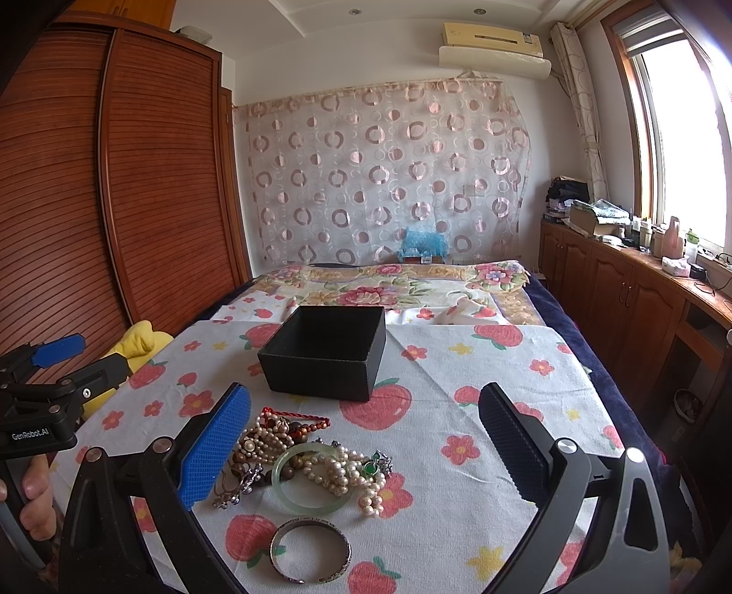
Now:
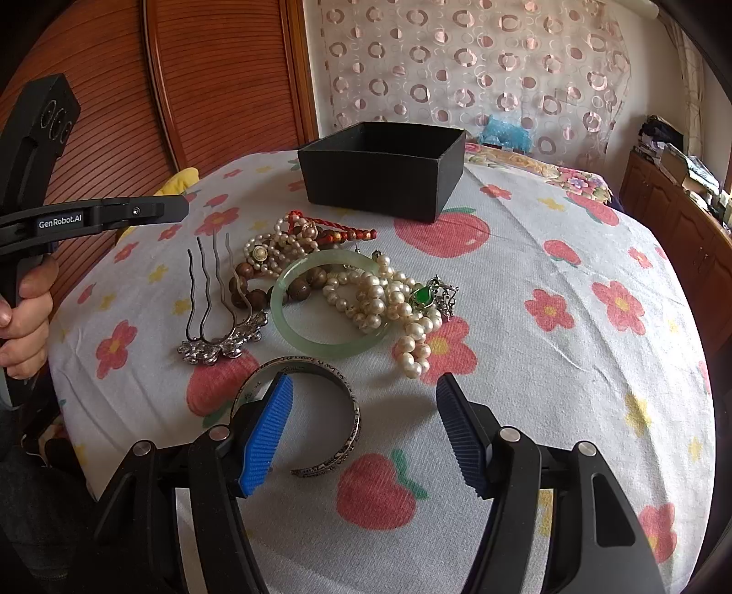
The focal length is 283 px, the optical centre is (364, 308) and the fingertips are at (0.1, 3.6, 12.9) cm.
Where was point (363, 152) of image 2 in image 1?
[308, 358]
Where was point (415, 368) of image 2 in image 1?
[374, 512]
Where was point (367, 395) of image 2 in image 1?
[350, 531]
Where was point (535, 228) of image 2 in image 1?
[446, 382]
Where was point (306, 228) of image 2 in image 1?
[279, 424]
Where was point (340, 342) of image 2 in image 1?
[324, 504]
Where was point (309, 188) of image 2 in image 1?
[270, 381]
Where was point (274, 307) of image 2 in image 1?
[275, 488]
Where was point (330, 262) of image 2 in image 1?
[303, 451]
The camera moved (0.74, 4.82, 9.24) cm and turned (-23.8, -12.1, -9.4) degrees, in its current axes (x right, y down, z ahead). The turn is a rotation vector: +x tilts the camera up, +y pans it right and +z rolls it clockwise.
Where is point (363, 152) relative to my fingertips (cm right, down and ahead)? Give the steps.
In image 1: (308, 358)
Lens distortion: too large to triangulate
Depth ≈ 19.6 cm
Right of the camera ≈ -0.1 cm
Down from the camera ≈ -12.1 cm
Offset = (right, down, depth) - fingertips = (-0.1, -12.1, 19.6) - (0.1, 3.6, 12.9) = (-0.2, -15.7, 6.7) cm
Between the fingers? no
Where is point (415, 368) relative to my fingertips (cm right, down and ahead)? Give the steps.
In image 1: (374, 512)
Lens distortion: too large to triangulate
Depth ≈ 12.4 cm
Right of the camera = (x - centre x) × depth / focal length = (415 - 364) × 12.4 / 283 = 2.2 cm
Down from the camera = (y - centre y) × depth / focal length = (368 - 308) × 12.4 / 283 = 2.6 cm
Offset = (right, down, depth) - fingertips = (2.2, 2.6, 12.4) - (0.1, 3.6, 12.9) = (2.1, -1.0, -0.5) cm
Between the fingers? maybe
